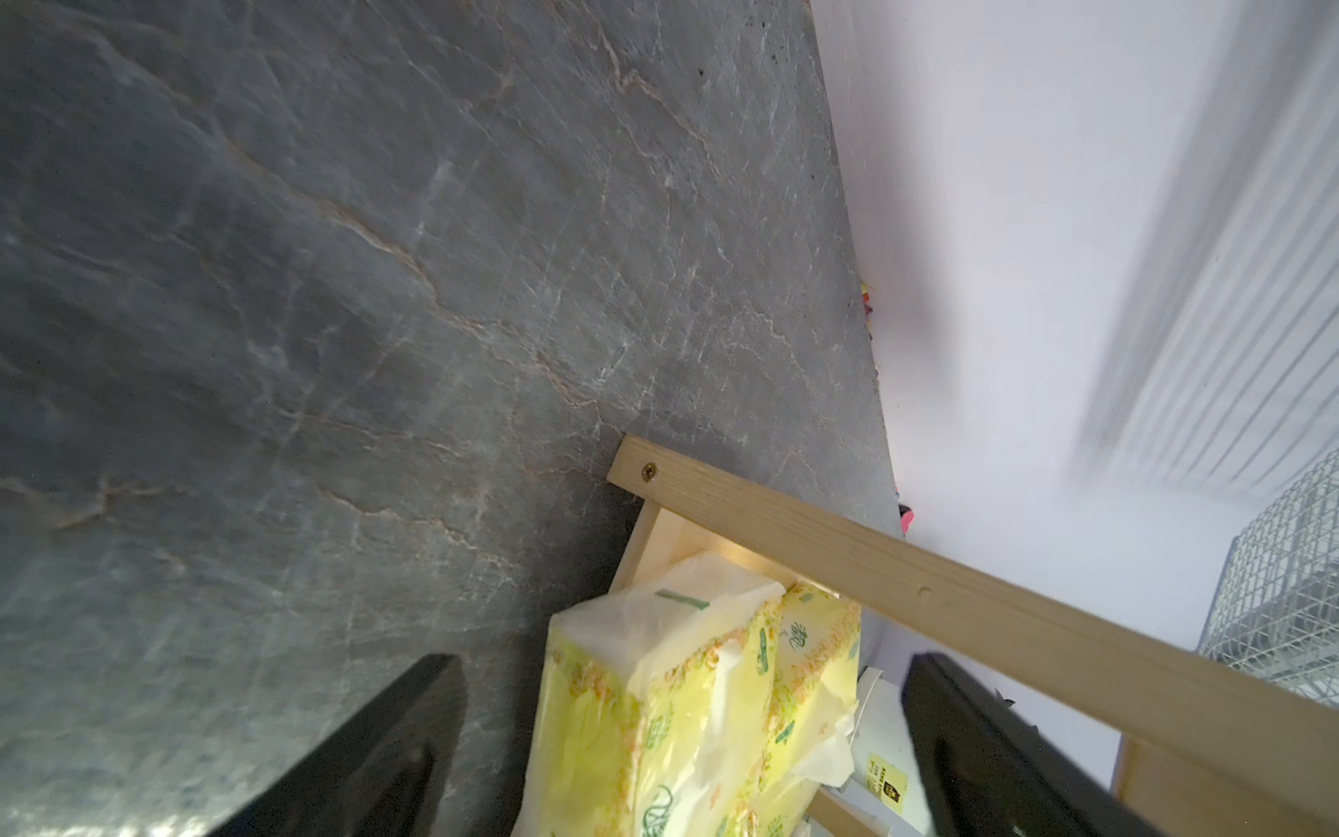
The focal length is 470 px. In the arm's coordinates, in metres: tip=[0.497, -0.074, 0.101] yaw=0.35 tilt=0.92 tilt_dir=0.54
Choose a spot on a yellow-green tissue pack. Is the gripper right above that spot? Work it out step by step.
Yellow-green tissue pack: at (657, 681)
Going straight down, the gripper lands at: (463, 535)
Offset right in the image ≈ 0.018 m
Offset up in the image ≈ -0.028 m
Image right, in the arm's axes = (cos(yaw), sin(yaw)) = (cos(0.35), sin(0.35)) = (0.939, 0.343)
Image up, in the arm's axes = (-sin(yaw), cos(yaw)) = (-0.343, 0.939)
Move = offset right * image right + offset up * image up = 0.018 * (0.939, 0.343) + (-0.028) * (-0.343, 0.939) = (0.027, -0.020) m
Target = tip + move = (0.497, -0.074) + (0.027, -0.020) = (0.524, -0.094) m
Distance to move = sqrt(0.027^2 + (-0.020)^2) = 0.034 m
Lined up (within 0.02 m)? 0.034 >= 0.02, so no
